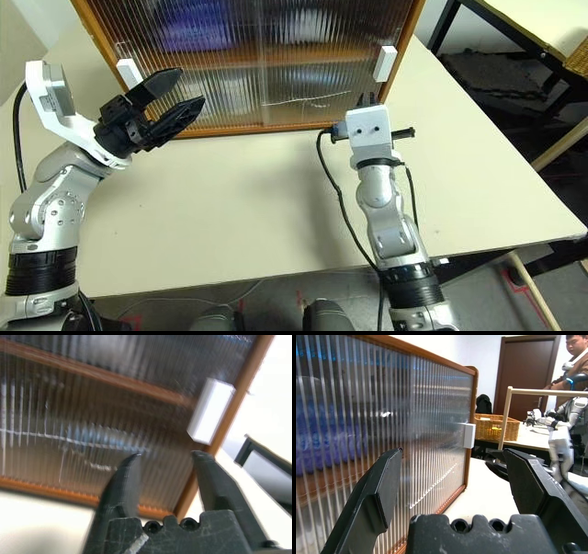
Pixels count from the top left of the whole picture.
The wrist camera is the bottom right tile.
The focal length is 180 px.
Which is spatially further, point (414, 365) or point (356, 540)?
point (414, 365)

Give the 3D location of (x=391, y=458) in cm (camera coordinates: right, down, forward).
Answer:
(-2.5, 0.7, 9.0)

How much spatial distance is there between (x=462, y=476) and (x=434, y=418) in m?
0.236

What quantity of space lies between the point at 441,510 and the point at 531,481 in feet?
1.066

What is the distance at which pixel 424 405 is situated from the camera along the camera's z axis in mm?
251

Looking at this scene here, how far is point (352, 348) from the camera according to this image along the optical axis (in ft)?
0.473

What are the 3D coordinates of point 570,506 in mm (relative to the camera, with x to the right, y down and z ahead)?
(45, 22, 63)

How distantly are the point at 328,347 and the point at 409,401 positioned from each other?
10.4 centimetres

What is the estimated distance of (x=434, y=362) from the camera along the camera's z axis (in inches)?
10.00

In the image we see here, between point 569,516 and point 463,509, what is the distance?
36.3 centimetres

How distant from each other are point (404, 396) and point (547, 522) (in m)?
0.188

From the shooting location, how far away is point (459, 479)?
458 mm

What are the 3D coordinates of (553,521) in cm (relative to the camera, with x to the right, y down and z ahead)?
(4.2, 2.9, 6.8)

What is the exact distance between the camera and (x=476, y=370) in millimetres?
395

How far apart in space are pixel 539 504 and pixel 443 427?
0.256 metres

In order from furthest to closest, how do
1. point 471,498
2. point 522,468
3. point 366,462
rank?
point 471,498
point 366,462
point 522,468

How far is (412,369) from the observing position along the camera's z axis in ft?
0.708

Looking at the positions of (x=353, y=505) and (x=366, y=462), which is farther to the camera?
(x=366, y=462)

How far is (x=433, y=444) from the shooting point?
0.974 feet

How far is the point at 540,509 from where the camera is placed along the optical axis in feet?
0.233

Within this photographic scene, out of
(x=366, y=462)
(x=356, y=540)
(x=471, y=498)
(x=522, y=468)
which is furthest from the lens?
(x=471, y=498)

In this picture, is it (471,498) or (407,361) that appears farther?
(471,498)

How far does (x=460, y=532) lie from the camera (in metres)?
0.058
